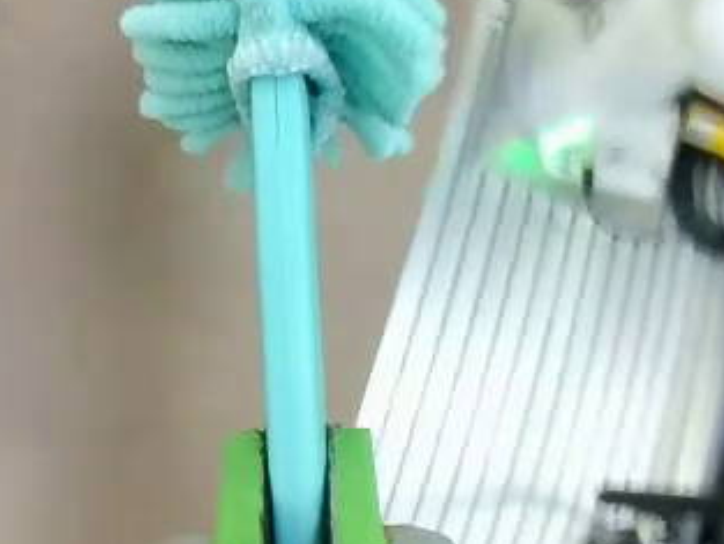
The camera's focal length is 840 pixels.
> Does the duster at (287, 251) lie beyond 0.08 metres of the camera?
Yes.
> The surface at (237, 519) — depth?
The camera sees the surface at (237, 519) at a depth of 0.123 metres.
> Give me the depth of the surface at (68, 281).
From where the picture was taken, the surface at (68, 281) is about 0.608 metres away.
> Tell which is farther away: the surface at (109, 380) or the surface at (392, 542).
Of the surface at (109, 380) and the surface at (392, 542), the more remote from the camera is the surface at (109, 380).
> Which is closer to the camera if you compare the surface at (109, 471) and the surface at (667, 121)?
Comparing how far the surface at (109, 471) and the surface at (667, 121) are from the camera, the nearer is the surface at (109, 471).
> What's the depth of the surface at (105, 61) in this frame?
The z-distance from the camera to the surface at (105, 61) is 0.643 metres.
